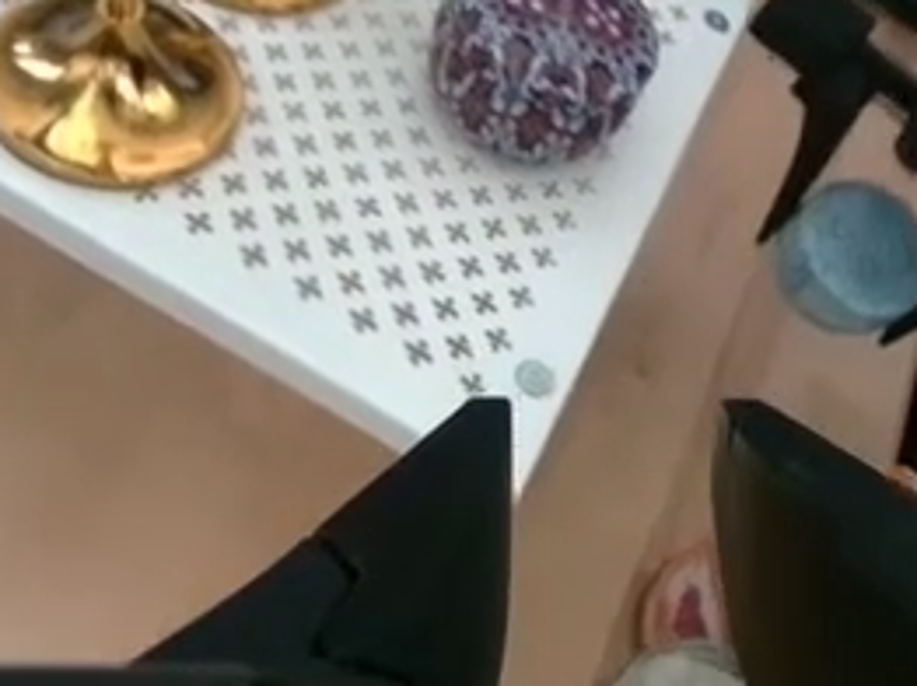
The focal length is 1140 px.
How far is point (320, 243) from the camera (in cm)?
29.7
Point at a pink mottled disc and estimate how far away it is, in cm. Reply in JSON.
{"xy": [544, 33], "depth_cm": 30.7}
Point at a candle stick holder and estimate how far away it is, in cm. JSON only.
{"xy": [110, 78], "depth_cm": 28.3}
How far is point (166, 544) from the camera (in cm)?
39.2
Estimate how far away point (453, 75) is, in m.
0.312
